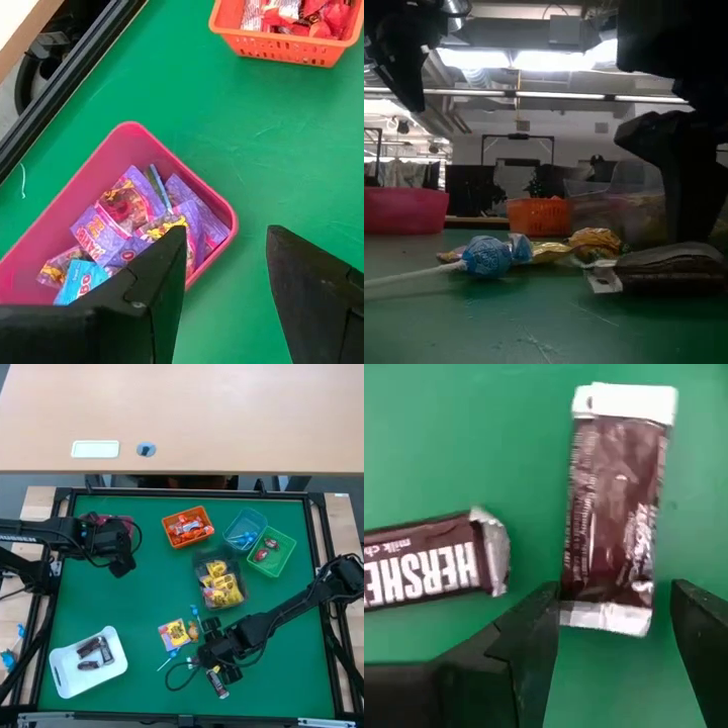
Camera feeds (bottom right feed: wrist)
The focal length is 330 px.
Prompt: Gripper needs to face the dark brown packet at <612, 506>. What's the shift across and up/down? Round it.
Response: left by 0 cm / up by 3 cm

